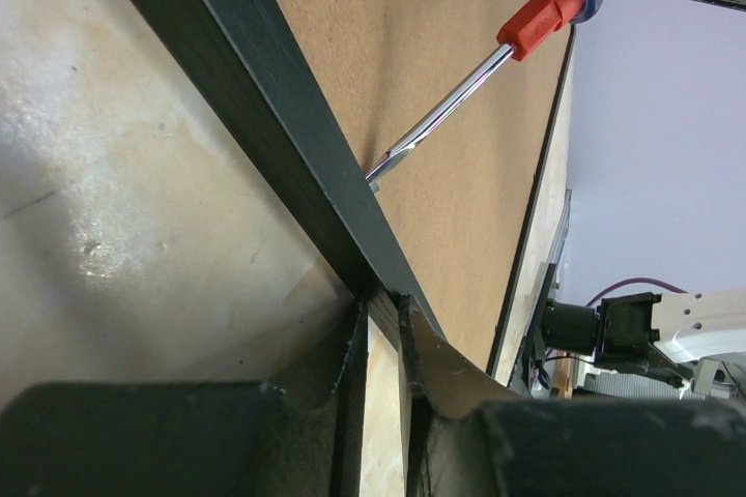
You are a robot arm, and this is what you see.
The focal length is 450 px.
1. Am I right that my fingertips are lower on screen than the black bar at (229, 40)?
Yes.
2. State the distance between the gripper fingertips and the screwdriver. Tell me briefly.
approx 9.9 cm
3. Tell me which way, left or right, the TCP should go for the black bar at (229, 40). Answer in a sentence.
I'm going with left.
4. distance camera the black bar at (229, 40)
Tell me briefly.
Looks like 7.7 cm.
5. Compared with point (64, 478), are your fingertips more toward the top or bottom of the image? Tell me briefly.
The fingertips are closer to the top edge than point (64, 478).
